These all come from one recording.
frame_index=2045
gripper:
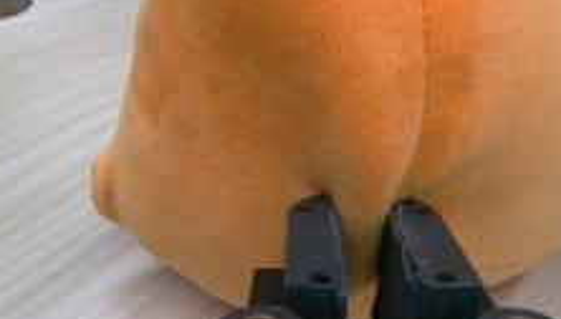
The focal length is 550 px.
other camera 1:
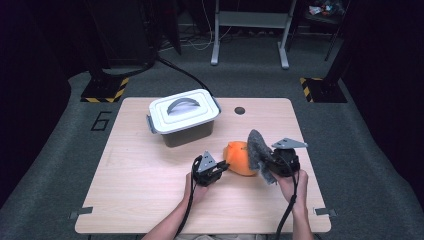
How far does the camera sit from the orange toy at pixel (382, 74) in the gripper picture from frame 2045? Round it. 3 inches
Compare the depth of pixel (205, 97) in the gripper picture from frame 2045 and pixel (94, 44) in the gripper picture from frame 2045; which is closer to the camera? pixel (205, 97) in the gripper picture from frame 2045
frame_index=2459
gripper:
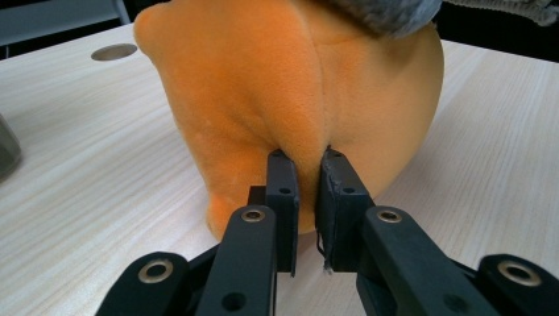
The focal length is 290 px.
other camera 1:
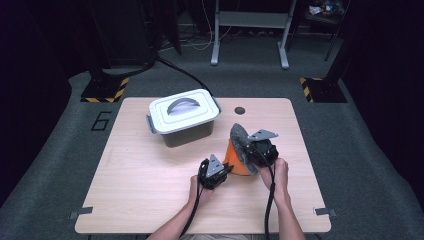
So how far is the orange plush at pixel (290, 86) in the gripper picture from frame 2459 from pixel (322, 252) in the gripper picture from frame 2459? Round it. 3 inches
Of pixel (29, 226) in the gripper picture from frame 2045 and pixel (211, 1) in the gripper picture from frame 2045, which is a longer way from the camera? pixel (29, 226) in the gripper picture from frame 2045
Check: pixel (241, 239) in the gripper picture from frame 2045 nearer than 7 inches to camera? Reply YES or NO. YES
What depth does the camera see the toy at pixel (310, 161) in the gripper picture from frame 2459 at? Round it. 4 inches
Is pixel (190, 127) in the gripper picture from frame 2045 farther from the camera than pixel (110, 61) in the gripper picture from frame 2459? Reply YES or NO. NO
